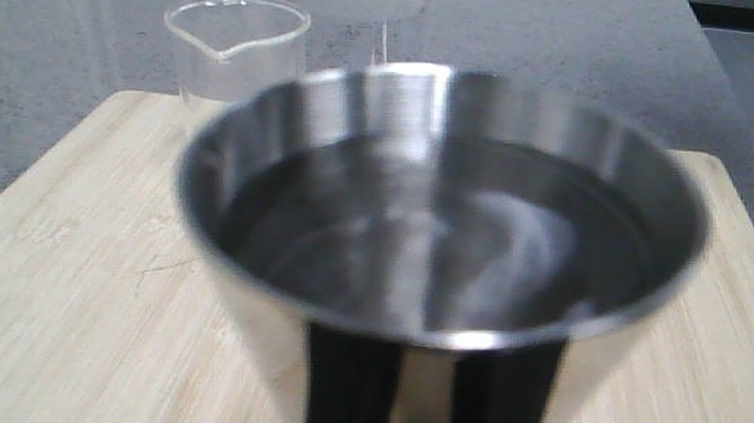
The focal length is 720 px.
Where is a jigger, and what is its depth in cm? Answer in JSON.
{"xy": [440, 247], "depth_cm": 10.7}
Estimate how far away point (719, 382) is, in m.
0.210
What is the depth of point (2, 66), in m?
0.393
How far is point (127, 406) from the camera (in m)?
0.187
